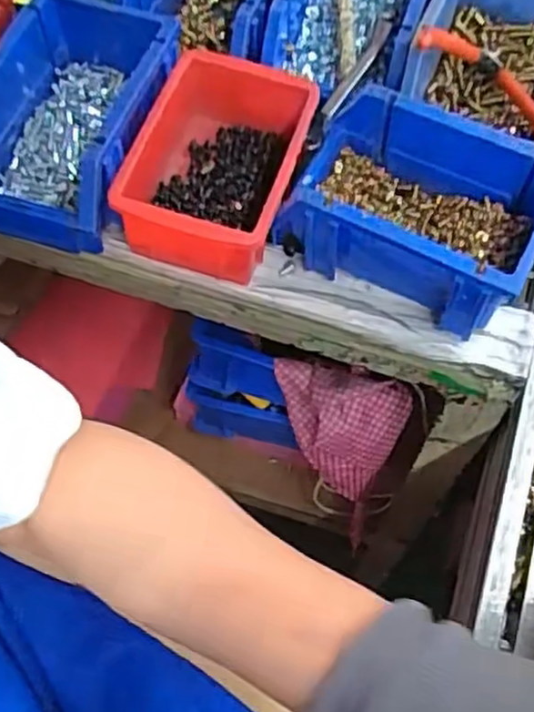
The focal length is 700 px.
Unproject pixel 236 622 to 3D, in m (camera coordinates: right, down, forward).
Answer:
(-0.012, 0.111, 0.281)

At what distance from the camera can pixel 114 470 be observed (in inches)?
13.10

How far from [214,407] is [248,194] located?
0.928ft

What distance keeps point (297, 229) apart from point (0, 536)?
26.1 centimetres

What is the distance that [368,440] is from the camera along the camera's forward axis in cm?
63.3

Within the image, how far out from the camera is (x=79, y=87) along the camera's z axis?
0.528 metres

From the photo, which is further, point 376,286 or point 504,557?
point 376,286

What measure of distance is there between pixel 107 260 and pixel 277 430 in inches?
11.97

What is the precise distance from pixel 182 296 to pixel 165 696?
0.851 feet

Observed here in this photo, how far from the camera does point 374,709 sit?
0.240 m

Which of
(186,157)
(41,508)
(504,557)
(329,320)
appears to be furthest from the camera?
(186,157)

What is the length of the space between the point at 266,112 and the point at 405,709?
408 millimetres

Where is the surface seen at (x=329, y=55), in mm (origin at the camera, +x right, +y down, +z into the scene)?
(48, -220, 548)

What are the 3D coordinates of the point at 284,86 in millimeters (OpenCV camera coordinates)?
(13, -179, 496)

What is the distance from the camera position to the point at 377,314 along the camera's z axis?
1.516 ft

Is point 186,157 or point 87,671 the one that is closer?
point 87,671

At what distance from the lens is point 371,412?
2.026 ft

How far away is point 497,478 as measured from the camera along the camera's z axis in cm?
43.8

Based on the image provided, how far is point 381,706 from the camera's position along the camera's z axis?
23.9cm

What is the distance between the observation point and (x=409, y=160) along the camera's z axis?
0.479 m

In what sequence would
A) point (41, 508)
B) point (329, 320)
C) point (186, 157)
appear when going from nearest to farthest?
1. point (41, 508)
2. point (329, 320)
3. point (186, 157)

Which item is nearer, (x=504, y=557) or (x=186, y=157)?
(x=504, y=557)

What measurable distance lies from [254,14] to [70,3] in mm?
123
